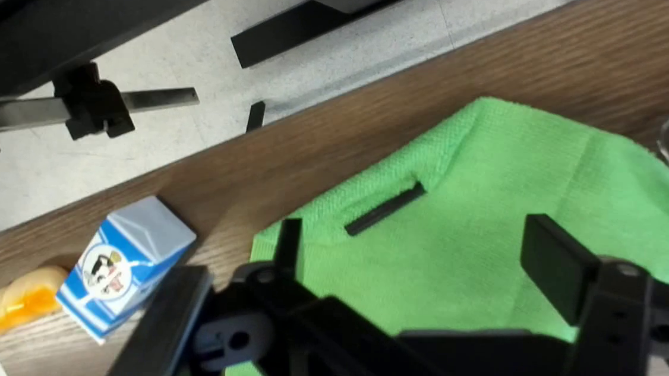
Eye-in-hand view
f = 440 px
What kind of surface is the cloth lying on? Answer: A brown wood-grain surface
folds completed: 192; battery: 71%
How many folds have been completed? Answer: 192 folds
Distance of the surface at column 351, row 269 from camera < 0.1 meters? Answer: No.
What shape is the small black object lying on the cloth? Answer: A thin, straight strip
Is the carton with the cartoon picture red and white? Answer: No, the carton is blue and white.
Say how far the green cloth located at column 448, row 258 is from the surface at column 207, row 119. Answer: 0.976 meters.
Range to the green cloth located at column 448, row 258? Answer: 0.238 meters.
How far is the surface at column 351, row 269 to the surface at column 666, row 220? Answer: 0.159 meters.
